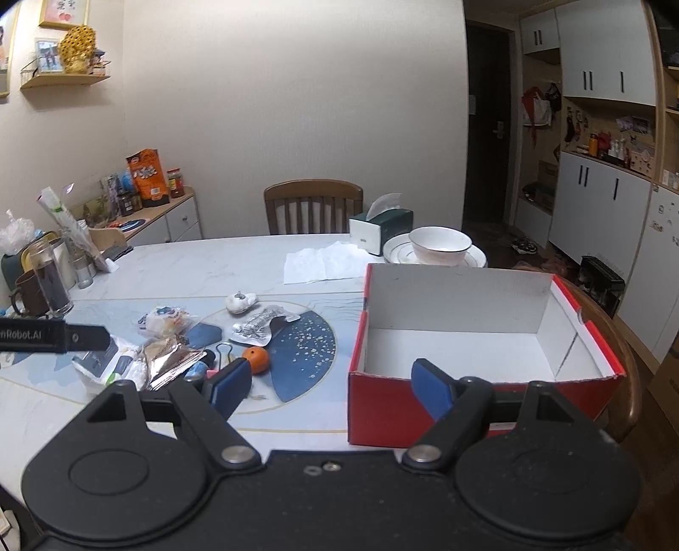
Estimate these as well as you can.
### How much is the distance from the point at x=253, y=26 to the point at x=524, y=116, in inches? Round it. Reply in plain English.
The straight-line distance between the point at x=253, y=26 and the point at x=524, y=116 is 101 inches.

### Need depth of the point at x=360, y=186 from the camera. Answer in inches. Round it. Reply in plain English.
The camera is separated from the point at x=360, y=186 by 54 inches.

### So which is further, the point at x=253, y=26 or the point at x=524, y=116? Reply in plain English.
Of the pair the point at x=253, y=26 and the point at x=524, y=116, the one farther out is the point at x=524, y=116.

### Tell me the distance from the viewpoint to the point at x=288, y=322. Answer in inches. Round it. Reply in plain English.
In this image, the depth of the point at x=288, y=322 is roughly 20 inches.

